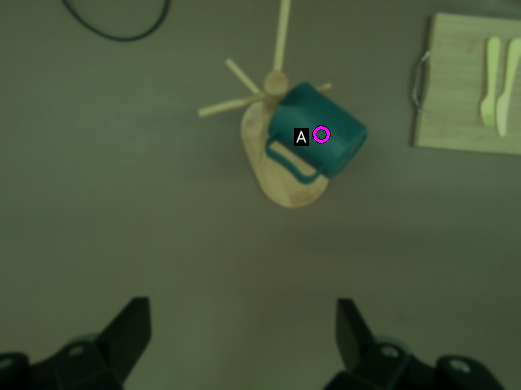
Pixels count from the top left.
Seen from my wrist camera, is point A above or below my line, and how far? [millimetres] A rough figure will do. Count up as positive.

118

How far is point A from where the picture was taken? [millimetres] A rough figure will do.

358

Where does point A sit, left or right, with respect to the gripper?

right

